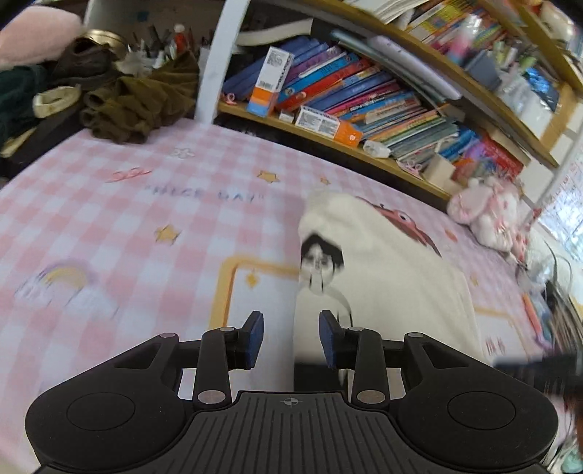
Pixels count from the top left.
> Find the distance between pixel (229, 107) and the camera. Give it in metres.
Estimated at 0.496 metres.
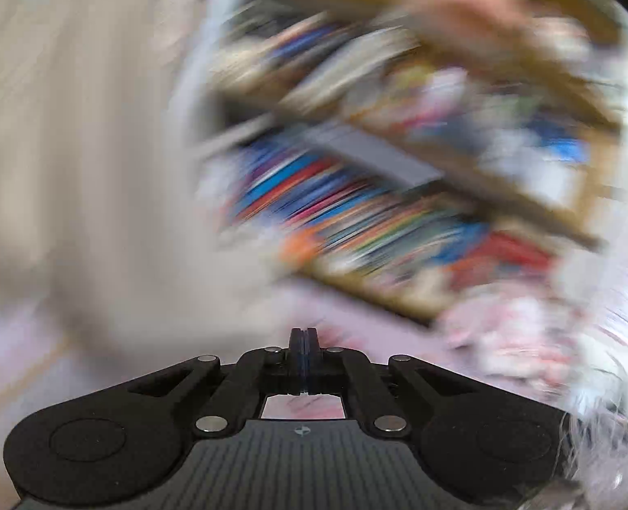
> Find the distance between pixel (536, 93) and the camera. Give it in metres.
Estimated at 0.370 metres.
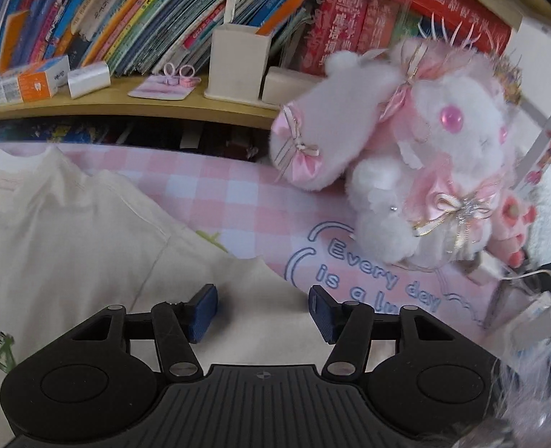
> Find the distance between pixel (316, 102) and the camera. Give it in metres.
Estimated at 0.196 metres.
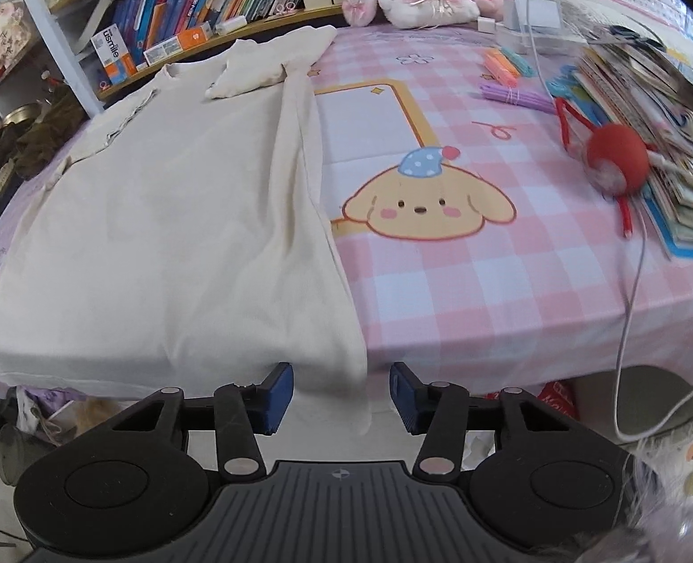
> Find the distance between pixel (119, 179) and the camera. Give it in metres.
Estimated at 0.290 metres.
